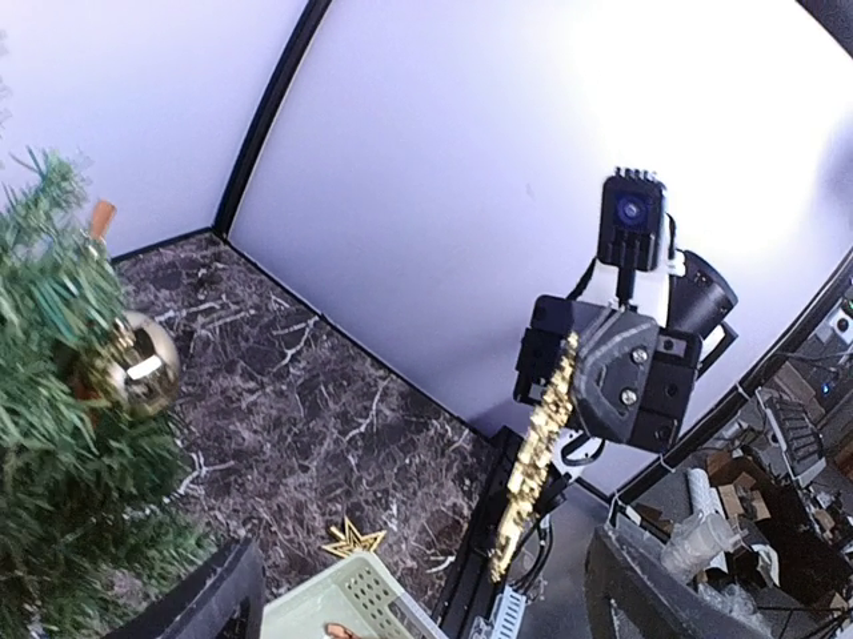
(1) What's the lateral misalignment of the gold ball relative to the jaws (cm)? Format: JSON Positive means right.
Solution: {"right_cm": -11.5}
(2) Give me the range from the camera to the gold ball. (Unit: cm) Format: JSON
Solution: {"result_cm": 16.3}
